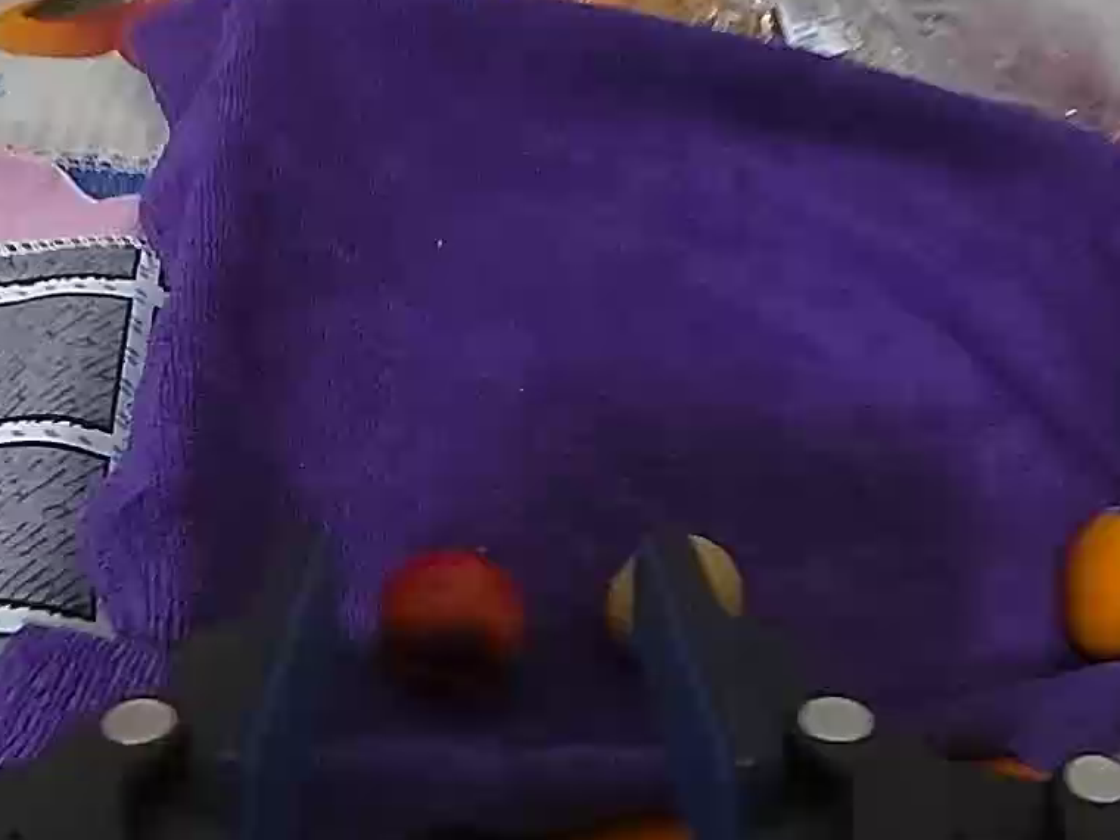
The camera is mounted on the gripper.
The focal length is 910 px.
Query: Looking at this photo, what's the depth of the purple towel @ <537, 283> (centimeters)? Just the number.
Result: 21.6
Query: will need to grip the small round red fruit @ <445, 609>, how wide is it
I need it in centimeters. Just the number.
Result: 2.4
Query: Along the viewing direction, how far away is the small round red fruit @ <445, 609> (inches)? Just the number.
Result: 5.5
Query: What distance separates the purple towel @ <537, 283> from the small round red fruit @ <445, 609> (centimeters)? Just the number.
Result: 9.6
